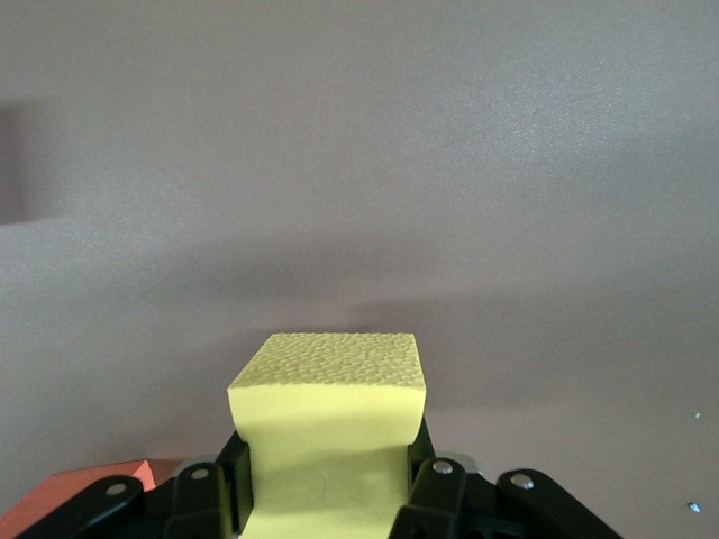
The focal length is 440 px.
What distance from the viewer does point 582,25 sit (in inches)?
8.18

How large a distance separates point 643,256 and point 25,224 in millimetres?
330

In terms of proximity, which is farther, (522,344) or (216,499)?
(522,344)

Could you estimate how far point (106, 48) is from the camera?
21.8cm

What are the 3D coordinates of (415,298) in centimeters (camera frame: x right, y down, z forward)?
(2.8, 1.4, 23.2)

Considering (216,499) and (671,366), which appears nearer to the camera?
(216,499)

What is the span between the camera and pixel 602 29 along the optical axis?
0.208 meters

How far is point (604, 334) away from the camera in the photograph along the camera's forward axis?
23.1cm

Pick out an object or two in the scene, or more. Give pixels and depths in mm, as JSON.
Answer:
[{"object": "orange block", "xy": [54, 492], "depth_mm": 240}, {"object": "yellow block", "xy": [327, 417], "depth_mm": 124}]

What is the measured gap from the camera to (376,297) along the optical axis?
0.233m

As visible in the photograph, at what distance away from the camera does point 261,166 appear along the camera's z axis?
22.4 cm

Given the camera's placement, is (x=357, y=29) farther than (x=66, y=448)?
No

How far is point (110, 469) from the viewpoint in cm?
25.1

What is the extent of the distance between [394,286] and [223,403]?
0.118m

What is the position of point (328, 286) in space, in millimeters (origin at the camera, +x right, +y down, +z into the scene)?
(-18, 8, 233)

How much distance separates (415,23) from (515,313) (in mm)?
156

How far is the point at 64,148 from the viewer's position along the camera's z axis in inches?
8.93

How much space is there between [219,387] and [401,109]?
0.591 ft
